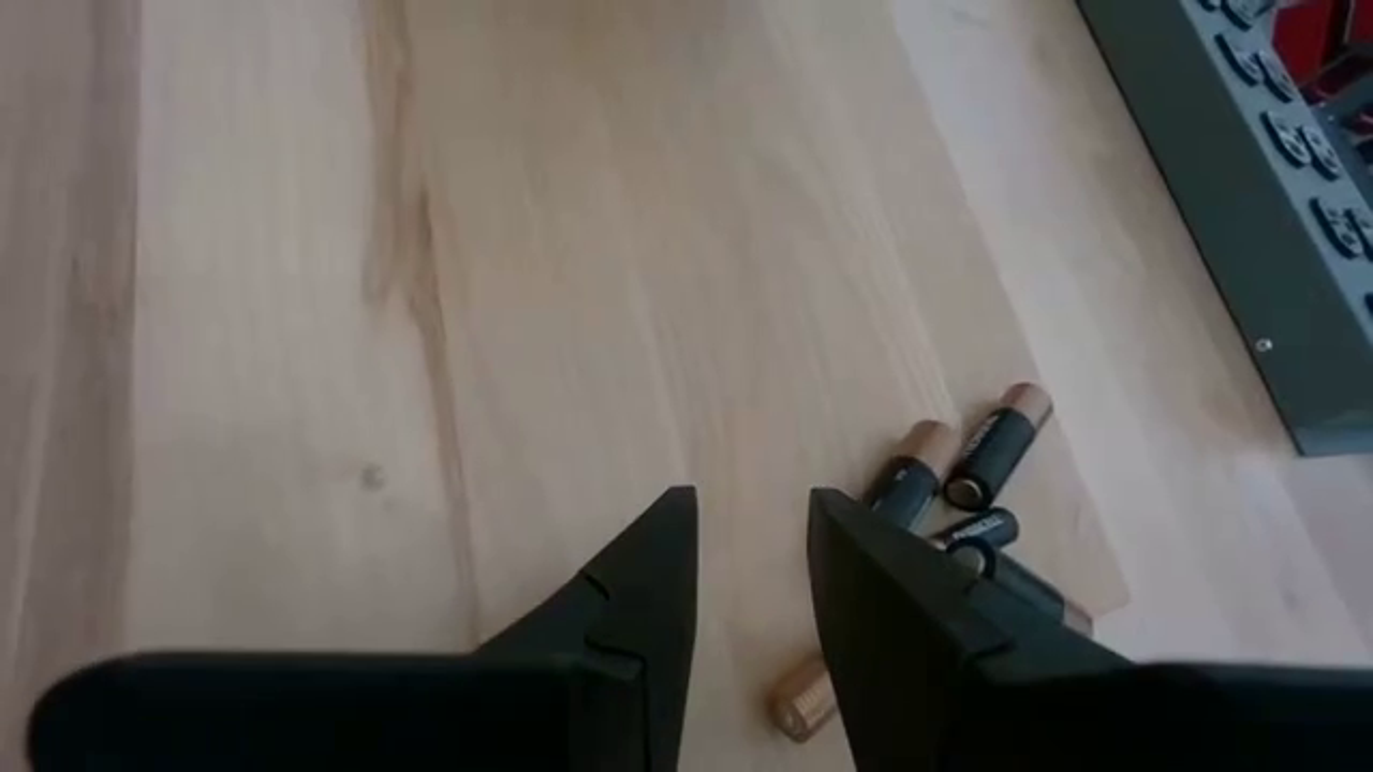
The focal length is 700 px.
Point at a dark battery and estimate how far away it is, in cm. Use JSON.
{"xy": [1002, 438], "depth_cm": 18.4}
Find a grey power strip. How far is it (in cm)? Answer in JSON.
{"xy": [1266, 191], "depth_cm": 31.2}
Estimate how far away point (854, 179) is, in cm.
21.6
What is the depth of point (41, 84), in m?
0.113
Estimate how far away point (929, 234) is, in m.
0.225
